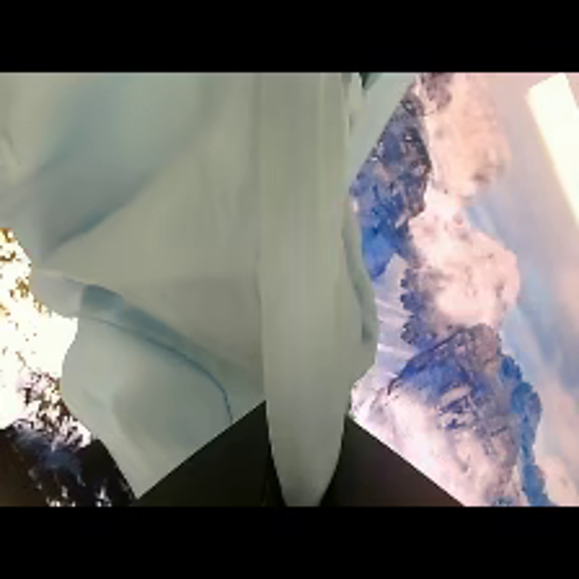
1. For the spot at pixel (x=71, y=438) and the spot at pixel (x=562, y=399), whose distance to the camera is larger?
Probably the spot at pixel (x=562, y=399).
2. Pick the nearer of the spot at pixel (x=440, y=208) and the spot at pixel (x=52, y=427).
the spot at pixel (x=52, y=427)
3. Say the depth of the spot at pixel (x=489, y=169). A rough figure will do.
Looks like 57 cm.
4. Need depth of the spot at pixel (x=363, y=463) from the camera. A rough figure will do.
Approximately 13 cm.
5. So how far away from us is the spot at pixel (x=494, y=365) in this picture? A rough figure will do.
Depth: 59 cm.
